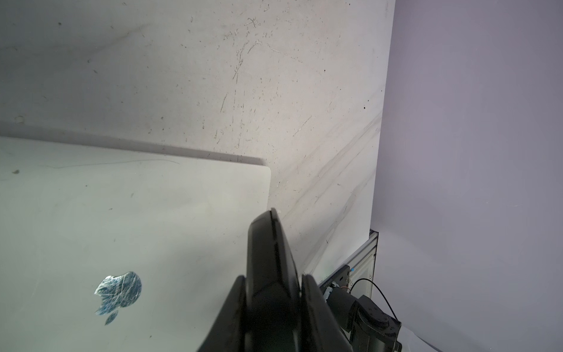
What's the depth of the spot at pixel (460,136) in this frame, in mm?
~504 millimetres
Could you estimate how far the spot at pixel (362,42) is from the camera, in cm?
~41.7 centimetres
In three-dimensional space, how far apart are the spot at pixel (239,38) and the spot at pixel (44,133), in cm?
~18.2 centimetres
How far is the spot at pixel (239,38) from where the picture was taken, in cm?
~21.6 centimetres
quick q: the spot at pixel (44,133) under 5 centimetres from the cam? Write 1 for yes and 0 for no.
0
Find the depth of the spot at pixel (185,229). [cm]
~19.1 centimetres
